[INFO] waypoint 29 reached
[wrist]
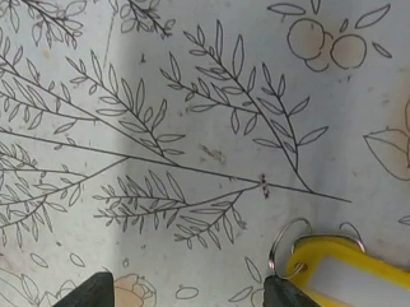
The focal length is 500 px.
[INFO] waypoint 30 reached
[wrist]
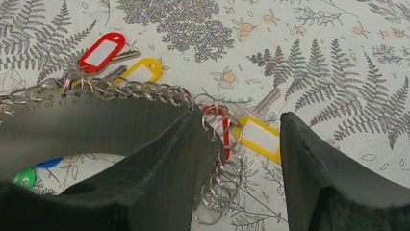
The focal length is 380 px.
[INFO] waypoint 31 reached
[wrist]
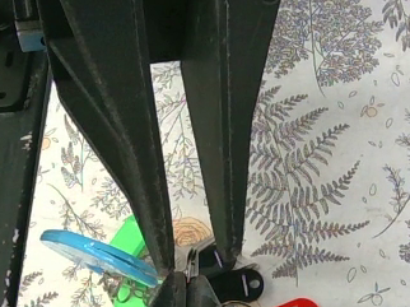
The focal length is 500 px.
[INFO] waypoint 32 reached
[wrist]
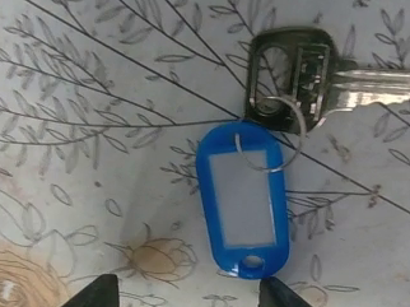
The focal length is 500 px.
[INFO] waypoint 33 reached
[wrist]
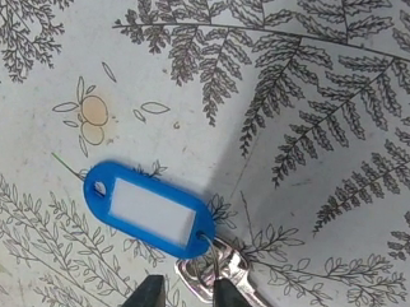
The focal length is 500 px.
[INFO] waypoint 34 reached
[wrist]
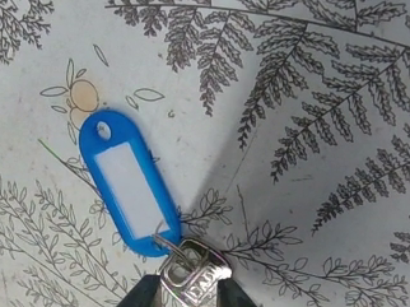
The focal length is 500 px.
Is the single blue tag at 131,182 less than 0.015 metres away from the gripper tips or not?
no

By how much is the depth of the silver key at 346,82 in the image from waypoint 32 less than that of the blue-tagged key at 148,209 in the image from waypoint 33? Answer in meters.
0.050 metres

